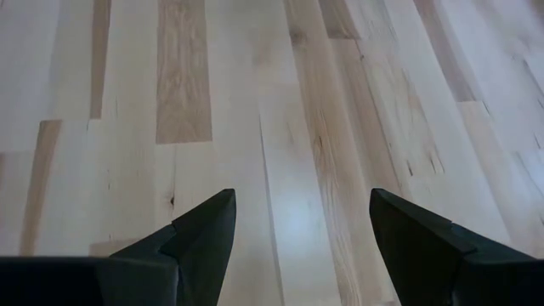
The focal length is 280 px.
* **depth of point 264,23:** 11.6 inches.
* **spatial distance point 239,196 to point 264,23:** 7.5 inches.
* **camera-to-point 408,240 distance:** 3.1 inches.
